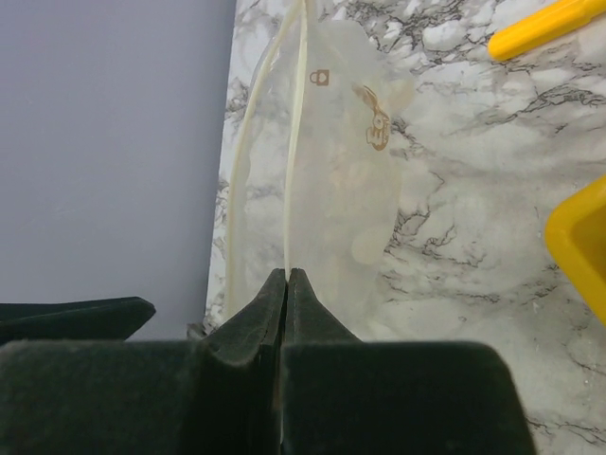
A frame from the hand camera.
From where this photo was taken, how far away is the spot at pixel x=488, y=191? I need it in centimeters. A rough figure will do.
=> roughly 26 cm
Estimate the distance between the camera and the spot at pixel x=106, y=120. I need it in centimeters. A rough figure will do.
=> roughly 54 cm
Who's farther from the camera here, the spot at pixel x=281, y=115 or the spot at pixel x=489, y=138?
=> the spot at pixel x=281, y=115
